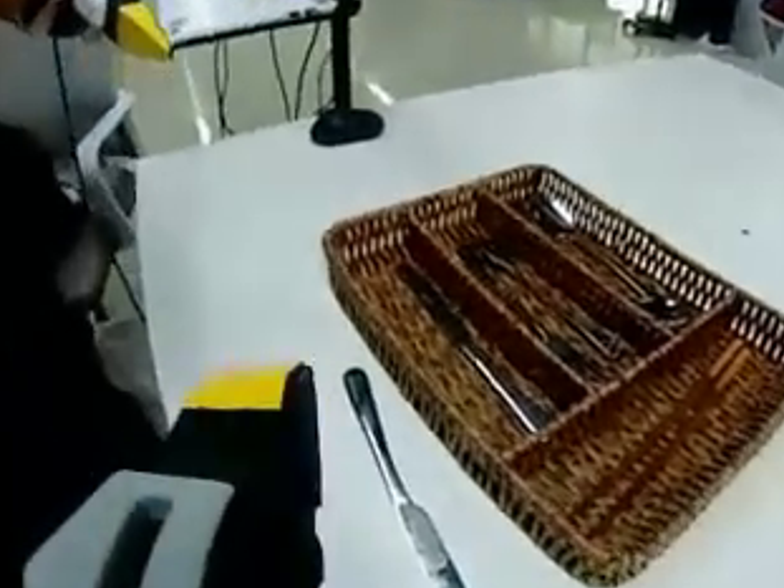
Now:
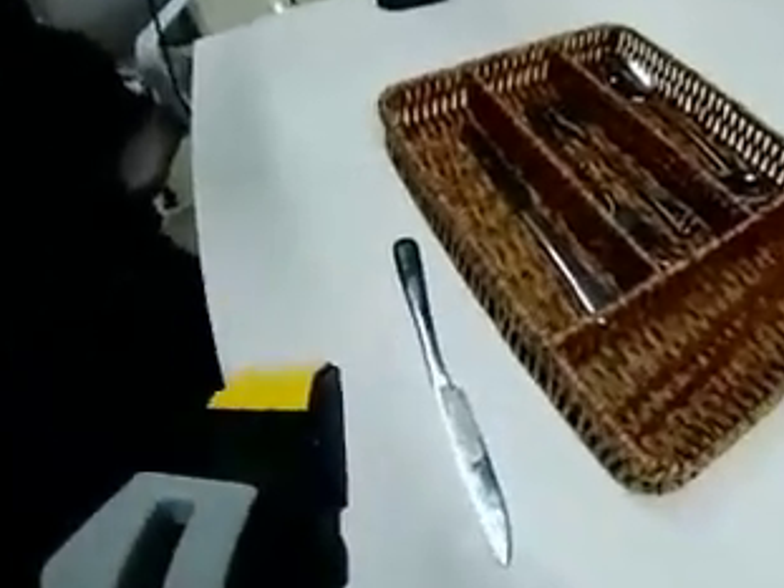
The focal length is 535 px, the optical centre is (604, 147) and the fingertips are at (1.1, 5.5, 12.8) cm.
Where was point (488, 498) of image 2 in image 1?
out of view
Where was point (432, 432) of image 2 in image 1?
[395, 546]
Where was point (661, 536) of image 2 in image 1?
out of view
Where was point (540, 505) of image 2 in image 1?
out of view
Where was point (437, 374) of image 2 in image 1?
[396, 494]
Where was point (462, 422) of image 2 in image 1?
[423, 535]
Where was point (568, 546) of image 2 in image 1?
out of view
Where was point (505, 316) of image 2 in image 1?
[456, 438]
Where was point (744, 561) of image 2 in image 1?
out of view
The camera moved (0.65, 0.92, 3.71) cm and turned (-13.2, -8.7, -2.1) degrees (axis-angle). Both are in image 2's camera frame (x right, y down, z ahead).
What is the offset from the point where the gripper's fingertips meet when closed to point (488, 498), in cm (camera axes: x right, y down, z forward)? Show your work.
Same point in image 1: out of view, so can't triangulate
Estimated depth ≈ 22.4 cm
Right of the camera ≈ -5.9 cm
Down from the camera ≈ 17.9 cm
Offset = (right, down, depth) − fingertips = (-5.9, 17.9, 22.4) − (1.1, 5.5, 12.8) = (-7.0, 12.4, 9.6) cm
Between the fingers? no
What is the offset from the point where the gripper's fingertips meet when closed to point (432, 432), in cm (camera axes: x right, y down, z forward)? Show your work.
Same point in image 1: (395, 546)
Lens distortion: too large to triangulate
Estimated depth ≈ 24.8 cm
Right of the camera ≈ -9.3 cm
Down from the camera ≈ 15.4 cm
Offset = (right, down, depth) − fingertips = (-9.3, 15.4, 24.8) − (1.1, 5.5, 12.8) = (-10.4, 9.9, 12.0) cm
Between the fingers? no
